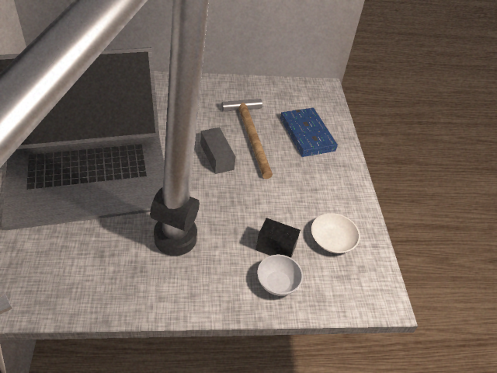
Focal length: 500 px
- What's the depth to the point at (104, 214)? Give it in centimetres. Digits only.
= 108
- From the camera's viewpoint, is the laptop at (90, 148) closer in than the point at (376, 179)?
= yep
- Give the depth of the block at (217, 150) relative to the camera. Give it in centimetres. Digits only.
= 120
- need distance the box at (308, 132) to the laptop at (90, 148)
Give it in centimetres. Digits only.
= 55
